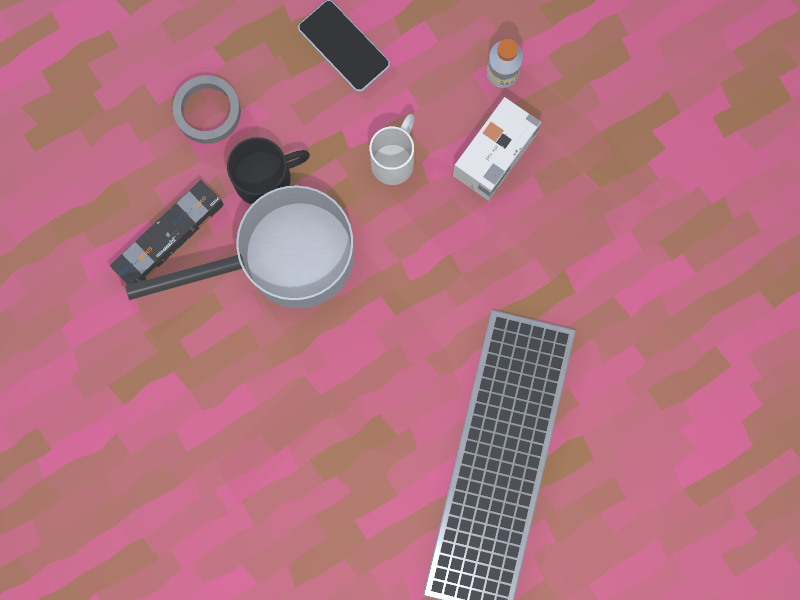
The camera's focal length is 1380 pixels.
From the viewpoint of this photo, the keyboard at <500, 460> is 2.03 m away.
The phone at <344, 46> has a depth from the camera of 2.14 m.
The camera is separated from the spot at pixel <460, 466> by 2.03 m.
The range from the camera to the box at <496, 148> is 2.05 m.
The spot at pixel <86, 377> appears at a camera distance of 2.07 m.
